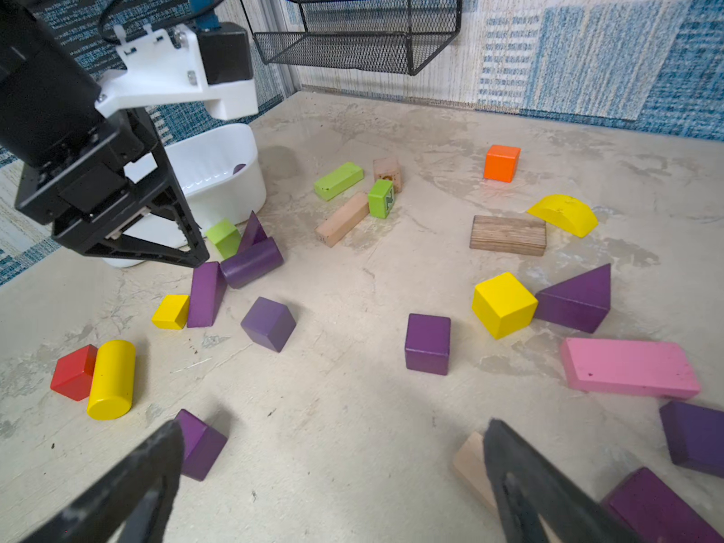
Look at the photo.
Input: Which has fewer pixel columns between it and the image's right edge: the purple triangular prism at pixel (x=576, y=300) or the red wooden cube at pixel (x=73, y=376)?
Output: the purple triangular prism
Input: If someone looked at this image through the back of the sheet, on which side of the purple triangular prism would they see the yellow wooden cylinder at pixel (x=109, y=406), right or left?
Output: right
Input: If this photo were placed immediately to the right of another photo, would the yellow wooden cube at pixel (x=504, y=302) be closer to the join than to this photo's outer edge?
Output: no
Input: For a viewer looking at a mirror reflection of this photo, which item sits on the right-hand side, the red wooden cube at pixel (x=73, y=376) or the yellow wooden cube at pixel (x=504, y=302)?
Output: the red wooden cube
